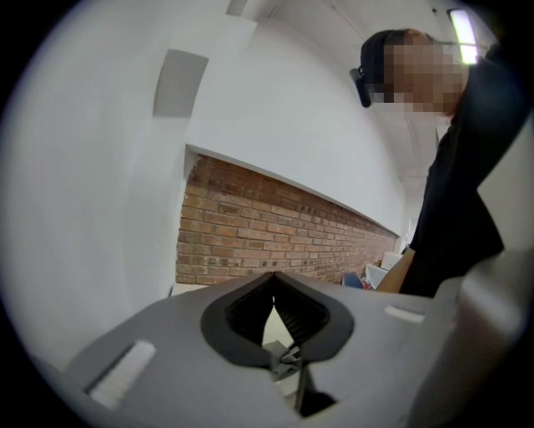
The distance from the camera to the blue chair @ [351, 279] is 1030 mm.
